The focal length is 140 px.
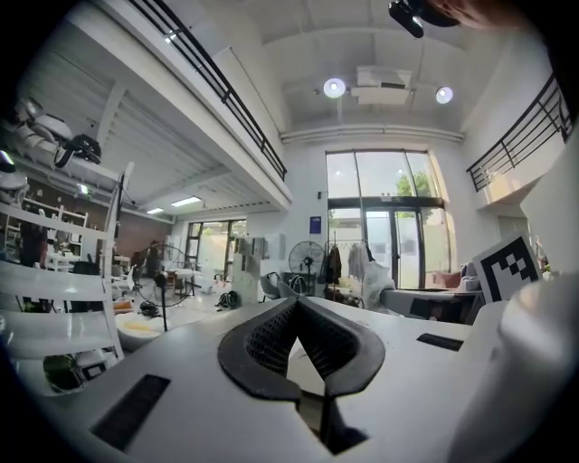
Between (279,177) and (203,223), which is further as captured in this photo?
(203,223)

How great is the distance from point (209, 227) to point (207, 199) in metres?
1.620

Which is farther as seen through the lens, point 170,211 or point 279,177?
point 170,211

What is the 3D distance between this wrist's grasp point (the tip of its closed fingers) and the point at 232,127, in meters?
2.075

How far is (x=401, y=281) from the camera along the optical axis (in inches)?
117.37

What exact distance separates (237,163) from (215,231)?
12.342ft

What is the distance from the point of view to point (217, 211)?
14.837 feet

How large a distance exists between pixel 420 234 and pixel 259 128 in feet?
15.865

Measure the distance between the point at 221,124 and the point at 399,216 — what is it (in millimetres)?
4434

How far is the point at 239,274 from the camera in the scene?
3.336 meters

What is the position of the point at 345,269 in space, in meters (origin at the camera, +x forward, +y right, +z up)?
(3.325, 1.317, -0.993)

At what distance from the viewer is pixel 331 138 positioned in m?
3.797

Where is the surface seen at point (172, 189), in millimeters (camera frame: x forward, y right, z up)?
(2670, -3007, 1041)

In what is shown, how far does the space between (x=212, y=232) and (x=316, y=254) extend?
12.957 ft

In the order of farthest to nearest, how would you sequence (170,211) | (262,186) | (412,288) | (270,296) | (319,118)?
1. (170,211)
2. (319,118)
3. (412,288)
4. (262,186)
5. (270,296)

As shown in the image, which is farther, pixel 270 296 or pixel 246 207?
pixel 246 207

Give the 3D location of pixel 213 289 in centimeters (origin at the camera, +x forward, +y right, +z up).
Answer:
(365.3, -242.8, -178.9)

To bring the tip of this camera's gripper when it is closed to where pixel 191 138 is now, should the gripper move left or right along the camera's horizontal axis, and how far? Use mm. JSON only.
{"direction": "left", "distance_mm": 1220}

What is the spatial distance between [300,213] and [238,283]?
2501 millimetres

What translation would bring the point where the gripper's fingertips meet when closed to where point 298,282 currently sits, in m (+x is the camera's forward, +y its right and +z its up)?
(1.740, 0.066, -0.667)

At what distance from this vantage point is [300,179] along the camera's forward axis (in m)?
3.960

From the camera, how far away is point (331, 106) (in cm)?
345.1

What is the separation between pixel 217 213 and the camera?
4.506 metres

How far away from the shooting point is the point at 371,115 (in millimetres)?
3431

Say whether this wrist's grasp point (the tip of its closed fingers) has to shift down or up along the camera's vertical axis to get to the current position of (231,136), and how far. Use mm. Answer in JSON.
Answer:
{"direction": "up", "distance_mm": 1345}

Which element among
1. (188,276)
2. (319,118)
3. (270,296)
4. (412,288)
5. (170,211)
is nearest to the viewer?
(270,296)

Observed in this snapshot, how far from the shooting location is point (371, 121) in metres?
3.398
